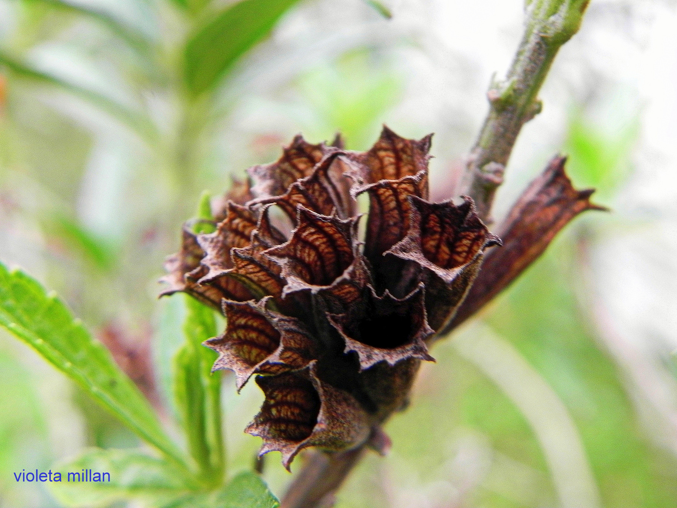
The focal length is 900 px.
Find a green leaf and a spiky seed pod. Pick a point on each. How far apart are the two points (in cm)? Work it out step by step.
Green leaf: at (200, 392), depth: about 7.7 cm
Spiky seed pod: at (331, 287), depth: about 6.0 cm
Gap in the image plane: about 1.5 cm
Depth gap = 7.7 - 6.0 = 1.7 cm
Total distance = sqrt(gap in the image plane^2 + depth gap^2) = sqrt(1.5^2 + 1.7^2) = 2.3 cm
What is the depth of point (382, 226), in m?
0.066
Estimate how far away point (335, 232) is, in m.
0.062
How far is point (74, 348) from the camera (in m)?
0.075
